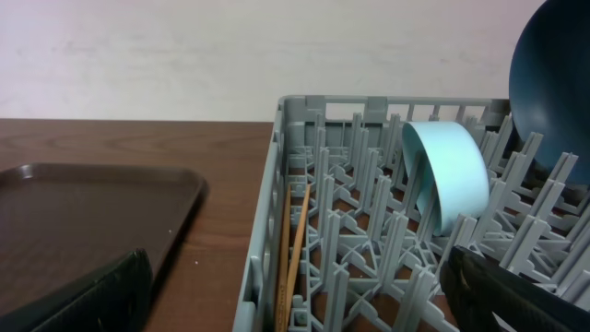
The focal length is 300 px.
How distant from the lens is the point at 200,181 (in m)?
0.414

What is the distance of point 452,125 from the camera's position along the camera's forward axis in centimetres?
28.1

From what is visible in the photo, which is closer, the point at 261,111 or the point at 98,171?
the point at 98,171

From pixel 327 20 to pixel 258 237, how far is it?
0.446m

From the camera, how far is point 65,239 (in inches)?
12.84

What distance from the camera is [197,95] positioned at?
0.588 meters

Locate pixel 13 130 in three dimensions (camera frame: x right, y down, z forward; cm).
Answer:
(-53.5, -6.6, 56.9)

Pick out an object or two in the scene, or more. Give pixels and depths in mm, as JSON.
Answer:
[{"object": "dark blue dish", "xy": [553, 75], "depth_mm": 382}, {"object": "large brown serving tray", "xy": [92, 212], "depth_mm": 365}, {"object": "chopsticks", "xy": [296, 249], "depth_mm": 289}, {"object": "grey rack", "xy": [267, 230], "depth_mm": 219}, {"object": "pale blue bowl", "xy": [446, 175], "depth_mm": 255}]

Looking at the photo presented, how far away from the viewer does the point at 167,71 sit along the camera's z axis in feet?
1.853

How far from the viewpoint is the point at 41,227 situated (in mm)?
341

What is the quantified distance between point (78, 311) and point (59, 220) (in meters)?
0.367

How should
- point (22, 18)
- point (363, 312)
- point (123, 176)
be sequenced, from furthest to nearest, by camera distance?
point (22, 18) > point (123, 176) > point (363, 312)

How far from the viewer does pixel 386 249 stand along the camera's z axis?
0.249m

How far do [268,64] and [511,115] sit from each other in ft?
1.293

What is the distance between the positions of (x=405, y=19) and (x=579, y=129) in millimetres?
304

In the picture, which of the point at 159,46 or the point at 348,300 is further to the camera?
the point at 159,46

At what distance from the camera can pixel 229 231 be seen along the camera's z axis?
1.132 feet

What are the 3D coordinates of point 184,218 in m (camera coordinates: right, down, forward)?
(-0.126, 0.063, 0.351)
